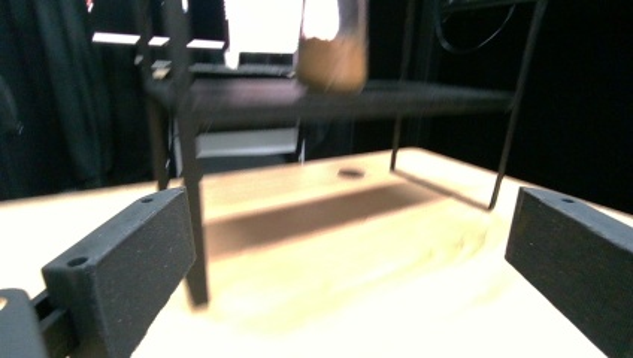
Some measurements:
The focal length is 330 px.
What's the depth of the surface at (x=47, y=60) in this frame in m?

roughly 1.72m

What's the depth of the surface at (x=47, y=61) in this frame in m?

roughly 1.72m

